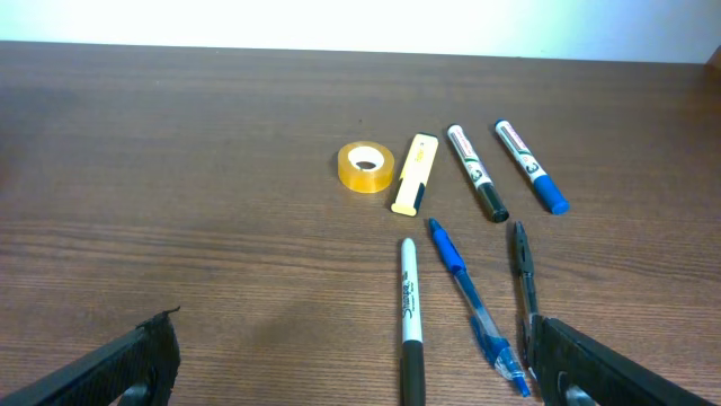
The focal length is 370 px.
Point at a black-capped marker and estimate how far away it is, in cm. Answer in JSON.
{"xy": [478, 171], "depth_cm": 34.2}
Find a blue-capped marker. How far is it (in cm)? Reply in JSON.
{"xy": [528, 166], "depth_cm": 35.4}
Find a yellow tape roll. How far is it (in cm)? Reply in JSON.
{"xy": [365, 168], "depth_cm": 35.9}
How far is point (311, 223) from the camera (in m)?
0.309
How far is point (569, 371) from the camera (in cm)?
7.9
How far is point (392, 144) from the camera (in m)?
0.394
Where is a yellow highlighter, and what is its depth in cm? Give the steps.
Pixel: (414, 173)
Edge pixels: (402, 170), (428, 178)
Apparent span = sqrt((428 - 402)^2 + (178 - 170)^2) = 27 px
Real span: about 2.5 cm
Distance = focal length * real span / apparent span = 370 * 2.5 / 27 = 34.3 cm
